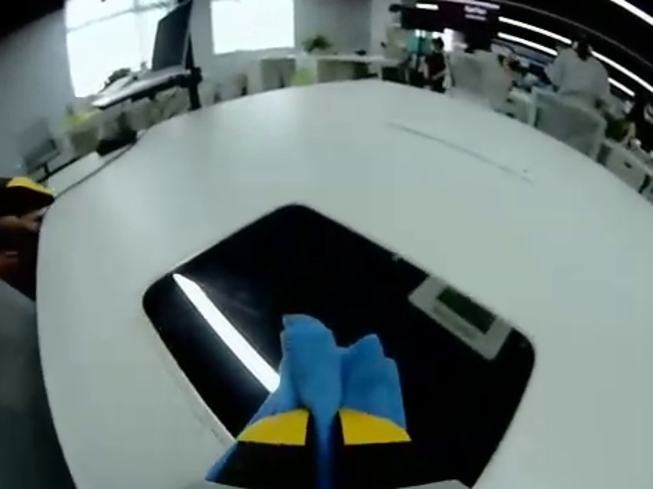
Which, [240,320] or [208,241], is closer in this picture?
[240,320]

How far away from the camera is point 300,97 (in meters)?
0.69

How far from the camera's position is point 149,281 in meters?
0.19

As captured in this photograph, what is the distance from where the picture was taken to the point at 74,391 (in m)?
0.11

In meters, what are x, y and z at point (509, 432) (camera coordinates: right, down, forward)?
(0.099, 0.093, 0.108)

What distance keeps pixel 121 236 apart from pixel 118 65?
4.50m

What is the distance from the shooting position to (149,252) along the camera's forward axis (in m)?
0.21

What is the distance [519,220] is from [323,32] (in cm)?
597.4

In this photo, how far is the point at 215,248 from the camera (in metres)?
0.21

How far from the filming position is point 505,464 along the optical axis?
0.10m

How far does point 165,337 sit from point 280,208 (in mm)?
144

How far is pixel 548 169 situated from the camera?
429 millimetres

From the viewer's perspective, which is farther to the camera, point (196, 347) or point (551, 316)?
point (551, 316)

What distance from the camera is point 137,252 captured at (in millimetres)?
214

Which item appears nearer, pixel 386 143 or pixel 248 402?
pixel 248 402

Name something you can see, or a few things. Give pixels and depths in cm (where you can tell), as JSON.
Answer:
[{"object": "mirror", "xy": [376, 288]}, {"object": "blue cloth", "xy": [334, 365], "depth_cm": 11.4}]

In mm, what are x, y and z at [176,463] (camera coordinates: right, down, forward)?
(-70, 101, 96)

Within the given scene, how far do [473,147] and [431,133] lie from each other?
0.08m
